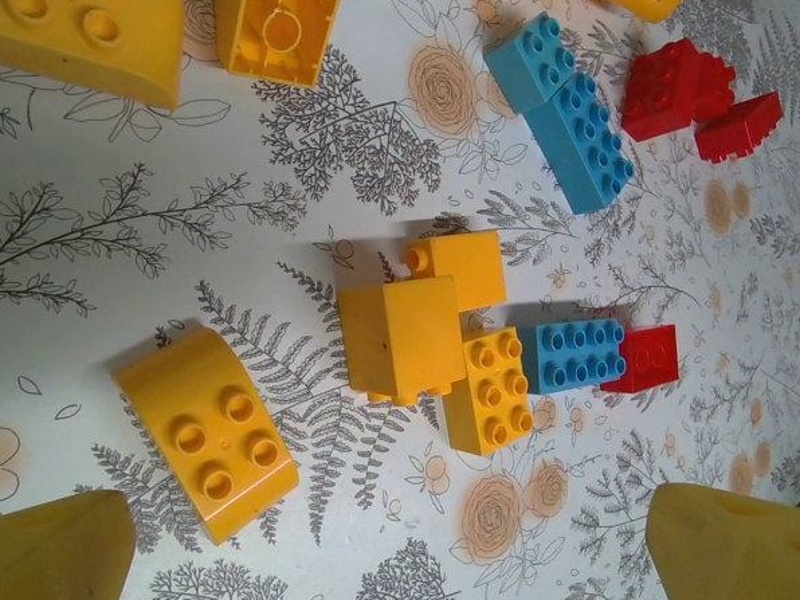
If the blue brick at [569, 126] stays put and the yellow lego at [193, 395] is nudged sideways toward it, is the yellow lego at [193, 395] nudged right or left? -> right
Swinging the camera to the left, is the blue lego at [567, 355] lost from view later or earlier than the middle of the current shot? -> earlier
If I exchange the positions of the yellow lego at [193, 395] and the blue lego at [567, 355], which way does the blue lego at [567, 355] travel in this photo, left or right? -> left
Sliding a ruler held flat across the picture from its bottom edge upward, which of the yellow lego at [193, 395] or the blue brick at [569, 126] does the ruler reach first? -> the yellow lego
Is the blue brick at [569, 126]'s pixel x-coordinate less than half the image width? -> no
